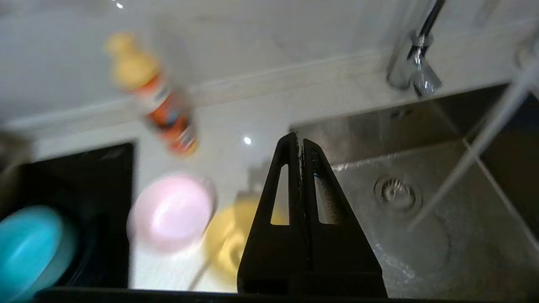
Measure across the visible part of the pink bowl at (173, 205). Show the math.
Physical span ≈ 12.4 cm
Endpoints: (156, 248), (187, 175)
Span in pixels = √((187 − 156)² + (248 − 175)²) = 79 px
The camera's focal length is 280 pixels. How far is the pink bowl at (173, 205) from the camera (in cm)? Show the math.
Depth = focal length × physical span / span in pixels = 280 × 12.4 / 79 = 43.9 cm
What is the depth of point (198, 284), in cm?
40.4
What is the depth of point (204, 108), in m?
0.572
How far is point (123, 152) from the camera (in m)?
0.523
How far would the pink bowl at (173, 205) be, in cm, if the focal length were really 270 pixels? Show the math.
Depth = focal length × physical span / span in pixels = 270 × 12.4 / 79 = 42.4 cm
